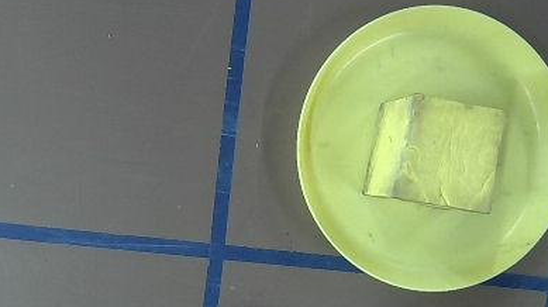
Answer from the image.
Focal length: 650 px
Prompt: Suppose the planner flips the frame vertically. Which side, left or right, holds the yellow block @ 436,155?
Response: right

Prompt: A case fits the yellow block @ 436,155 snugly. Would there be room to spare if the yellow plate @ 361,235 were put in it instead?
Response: no

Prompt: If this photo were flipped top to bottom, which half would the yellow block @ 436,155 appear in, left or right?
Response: right

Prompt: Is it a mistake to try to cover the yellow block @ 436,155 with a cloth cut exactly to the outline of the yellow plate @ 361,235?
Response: no

